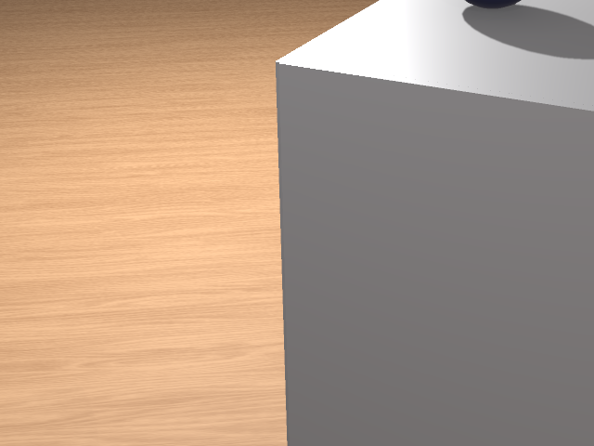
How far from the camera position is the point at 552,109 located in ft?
1.069

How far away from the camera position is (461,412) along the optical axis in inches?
16.56

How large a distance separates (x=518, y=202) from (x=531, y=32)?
11.3 centimetres

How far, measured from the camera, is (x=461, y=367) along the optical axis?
1.337ft

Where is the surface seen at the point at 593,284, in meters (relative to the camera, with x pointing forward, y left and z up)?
(0.352, -0.131, -0.027)

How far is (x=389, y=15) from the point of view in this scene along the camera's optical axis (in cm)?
45.0

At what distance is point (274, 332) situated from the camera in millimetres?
950

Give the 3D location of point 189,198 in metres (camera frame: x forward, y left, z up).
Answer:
(1.254, 0.169, 0.039)

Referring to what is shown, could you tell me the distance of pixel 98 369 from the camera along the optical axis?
89.5 centimetres

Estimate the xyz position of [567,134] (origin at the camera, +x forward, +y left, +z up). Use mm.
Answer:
(327, -111, 36)

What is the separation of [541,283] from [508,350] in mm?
44

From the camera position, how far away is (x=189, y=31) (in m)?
2.074

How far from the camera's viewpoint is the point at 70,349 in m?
0.926

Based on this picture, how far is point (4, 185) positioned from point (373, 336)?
1030mm

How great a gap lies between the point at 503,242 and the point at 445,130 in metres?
0.059

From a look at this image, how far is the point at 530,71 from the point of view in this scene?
36.3 centimetres
